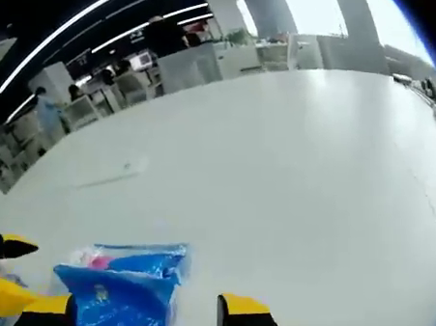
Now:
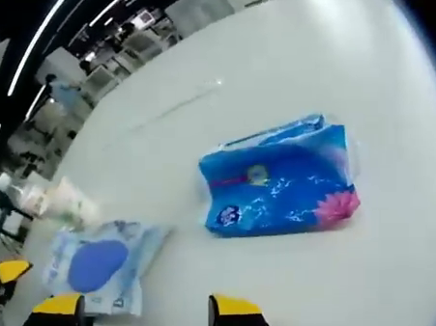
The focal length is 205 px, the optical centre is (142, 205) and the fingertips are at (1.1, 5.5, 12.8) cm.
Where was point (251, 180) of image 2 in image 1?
[97, 293]
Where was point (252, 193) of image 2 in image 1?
[93, 304]
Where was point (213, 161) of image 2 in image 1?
[65, 270]
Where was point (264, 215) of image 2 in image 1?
out of view
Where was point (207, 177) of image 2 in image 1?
[62, 279]
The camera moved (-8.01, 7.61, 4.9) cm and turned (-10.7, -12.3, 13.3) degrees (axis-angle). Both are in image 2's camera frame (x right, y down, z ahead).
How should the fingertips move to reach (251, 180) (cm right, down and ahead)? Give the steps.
Match in image 1: (97, 293)
Lens distortion: too large to triangulate
Depth ~ 15.6 cm
Right of the camera ~ 9.3 cm
Down from the camera ~ -2.1 cm
Offset = (right, down, depth) - fingertips = (9.3, -2.1, 15.6) - (1.1, 5.5, 12.8) = (8.2, -7.6, 2.8) cm
Between the fingers? no
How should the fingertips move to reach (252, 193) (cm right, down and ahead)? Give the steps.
Match in image 1: (93, 304)
Lens distortion: too large to triangulate
Depth ~ 15.3 cm
Right of the camera ~ 9.2 cm
Down from the camera ~ -1.0 cm
Offset = (right, down, depth) - fingertips = (9.2, -1.0, 15.3) - (1.1, 5.5, 12.8) = (8.1, -6.5, 2.5) cm
Between the fingers? no
